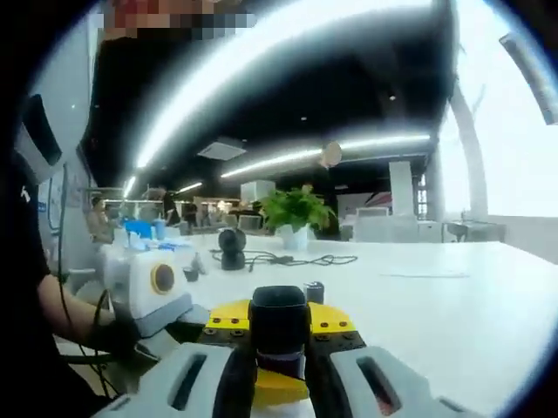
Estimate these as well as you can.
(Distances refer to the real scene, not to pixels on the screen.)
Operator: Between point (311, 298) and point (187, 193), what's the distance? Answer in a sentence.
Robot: It comes to 5.45 metres.
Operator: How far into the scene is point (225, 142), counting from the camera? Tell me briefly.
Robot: Somewhere near 3.35 metres.
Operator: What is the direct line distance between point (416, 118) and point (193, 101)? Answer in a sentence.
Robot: That's roughly 3.80 metres.
